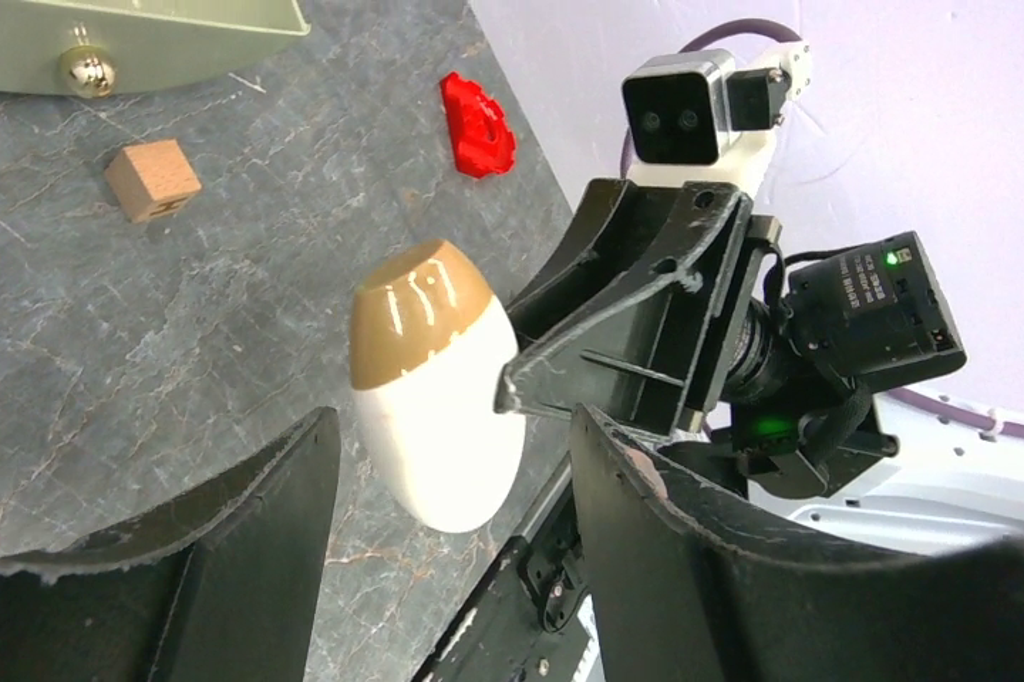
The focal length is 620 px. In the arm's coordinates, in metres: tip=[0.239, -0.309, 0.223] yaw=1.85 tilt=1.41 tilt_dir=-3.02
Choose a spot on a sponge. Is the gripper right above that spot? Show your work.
Sponge: at (434, 390)
Spot straight below the gripper: (131, 528)
Gap right in the image: about 0.014 m
Gap up in the image: about 0.018 m
Image right, in the arm's axes = (cos(yaw), sin(yaw)) = (cos(1.85), sin(1.85)) = (-0.276, 0.961)
Image up, in the arm's axes = (-sin(yaw), cos(yaw)) = (-0.961, -0.276)
Move = gap right * image right + gap up * image up = 0.014 * (-0.276, 0.961) + 0.018 * (-0.961, -0.276) = (-0.021, 0.008) m
Goal = tip + move = (0.239, -0.309) + (-0.021, 0.008) = (0.218, -0.301) m
Distance to move = sqrt((-0.021)^2 + 0.008^2) = 0.022 m
Lined up (within 0.02 m)? 0.022 >= 0.02, so no
